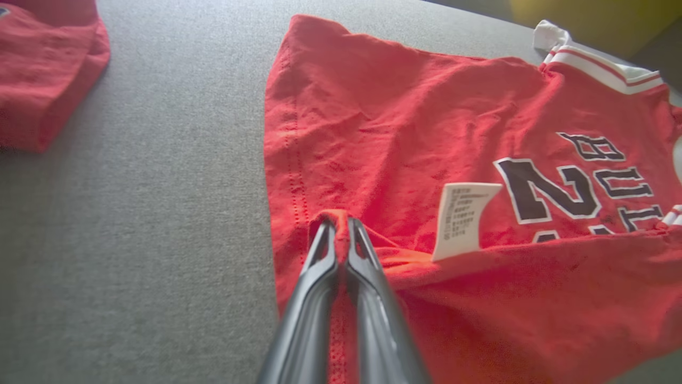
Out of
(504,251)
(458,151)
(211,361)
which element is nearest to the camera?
(211,361)

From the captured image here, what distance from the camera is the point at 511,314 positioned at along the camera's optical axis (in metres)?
0.113

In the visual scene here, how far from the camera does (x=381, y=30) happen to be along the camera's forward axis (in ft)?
0.733

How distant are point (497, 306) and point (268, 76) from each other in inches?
6.88

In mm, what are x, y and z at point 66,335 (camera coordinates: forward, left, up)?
(87, 97, -54)

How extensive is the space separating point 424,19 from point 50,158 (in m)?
0.304

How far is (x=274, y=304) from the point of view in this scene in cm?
10.6

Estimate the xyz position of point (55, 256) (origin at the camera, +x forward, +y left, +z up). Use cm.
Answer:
(9.7, 11.1, -2.8)

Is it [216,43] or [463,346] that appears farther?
[216,43]

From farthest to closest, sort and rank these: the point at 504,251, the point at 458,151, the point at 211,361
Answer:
the point at 458,151 → the point at 504,251 → the point at 211,361

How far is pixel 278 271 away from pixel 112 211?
0.247ft

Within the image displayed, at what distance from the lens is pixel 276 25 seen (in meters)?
0.196

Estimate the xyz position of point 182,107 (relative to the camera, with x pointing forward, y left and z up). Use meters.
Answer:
(0.141, 0.085, 0.042)

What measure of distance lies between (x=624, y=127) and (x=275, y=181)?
317 millimetres

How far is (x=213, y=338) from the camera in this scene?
0.097 meters

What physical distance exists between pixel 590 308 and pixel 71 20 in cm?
31.9

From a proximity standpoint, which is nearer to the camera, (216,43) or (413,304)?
(413,304)

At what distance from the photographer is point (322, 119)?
142 mm

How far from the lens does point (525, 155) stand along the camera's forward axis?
0.174 metres

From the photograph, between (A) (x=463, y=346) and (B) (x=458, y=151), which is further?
(B) (x=458, y=151)

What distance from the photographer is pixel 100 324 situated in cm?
9.1

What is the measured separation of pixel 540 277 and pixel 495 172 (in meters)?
0.064

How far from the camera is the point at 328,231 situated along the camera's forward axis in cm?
9.3
